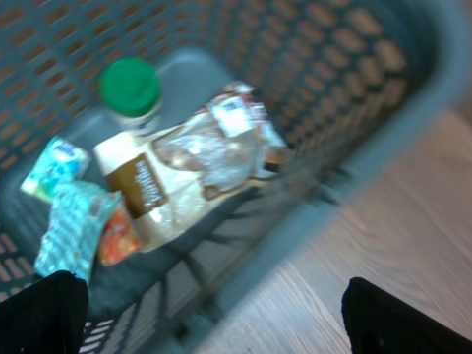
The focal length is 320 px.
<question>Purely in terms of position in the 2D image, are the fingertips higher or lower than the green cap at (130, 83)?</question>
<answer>lower</answer>
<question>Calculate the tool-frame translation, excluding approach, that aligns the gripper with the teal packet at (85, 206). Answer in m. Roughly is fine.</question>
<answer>left: 0.14, down: 0.12</answer>
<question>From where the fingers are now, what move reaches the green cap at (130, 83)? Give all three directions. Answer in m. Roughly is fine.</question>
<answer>left: 0.09, up: 0.01, forward: 0.30</answer>
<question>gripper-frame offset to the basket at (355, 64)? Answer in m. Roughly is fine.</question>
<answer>right: 0.13, up: 0.04, forward: 0.23</answer>
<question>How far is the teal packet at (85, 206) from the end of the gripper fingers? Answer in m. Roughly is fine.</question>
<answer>0.30</answer>
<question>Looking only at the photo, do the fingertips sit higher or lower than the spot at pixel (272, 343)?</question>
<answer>higher</answer>
